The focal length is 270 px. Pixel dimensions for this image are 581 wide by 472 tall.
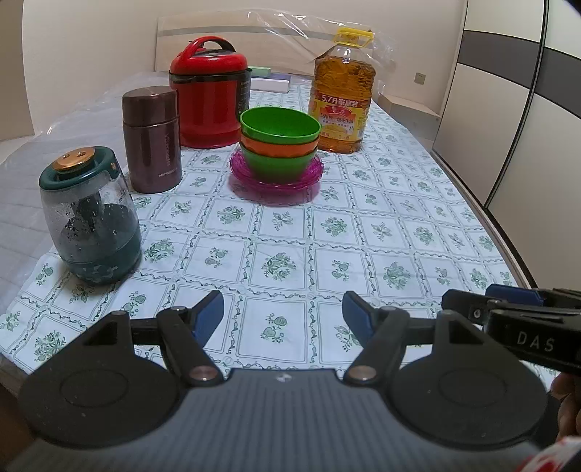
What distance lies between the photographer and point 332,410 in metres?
0.047

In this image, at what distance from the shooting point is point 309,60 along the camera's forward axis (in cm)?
163.4

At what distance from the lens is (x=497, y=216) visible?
124.7 centimetres

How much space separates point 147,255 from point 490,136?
1.870 m

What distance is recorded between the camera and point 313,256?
1.280 feet

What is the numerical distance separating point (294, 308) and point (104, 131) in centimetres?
84.4

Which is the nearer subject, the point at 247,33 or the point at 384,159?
the point at 384,159

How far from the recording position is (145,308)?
0.289 metres

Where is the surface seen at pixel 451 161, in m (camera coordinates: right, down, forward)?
(1.290, -0.522, 1.742)

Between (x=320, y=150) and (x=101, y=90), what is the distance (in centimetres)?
129.3

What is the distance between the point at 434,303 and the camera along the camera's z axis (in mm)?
339

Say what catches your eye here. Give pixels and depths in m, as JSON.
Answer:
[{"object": "dark green lid", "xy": [68, 177], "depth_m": 0.228}, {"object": "flowered tablecloth", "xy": [363, 232], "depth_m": 0.450}, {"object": "maroon flask", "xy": [152, 139], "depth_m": 0.424}, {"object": "red pressure cooker", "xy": [210, 92], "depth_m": 0.562}]

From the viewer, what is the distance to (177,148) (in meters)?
0.482

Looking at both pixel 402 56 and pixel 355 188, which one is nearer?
pixel 355 188

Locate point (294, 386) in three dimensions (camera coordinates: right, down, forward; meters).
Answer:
(0.003, 0.037, 0.056)

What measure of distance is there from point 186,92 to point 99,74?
1.049m

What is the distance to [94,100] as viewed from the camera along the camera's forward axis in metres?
1.056

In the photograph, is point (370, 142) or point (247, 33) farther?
point (247, 33)
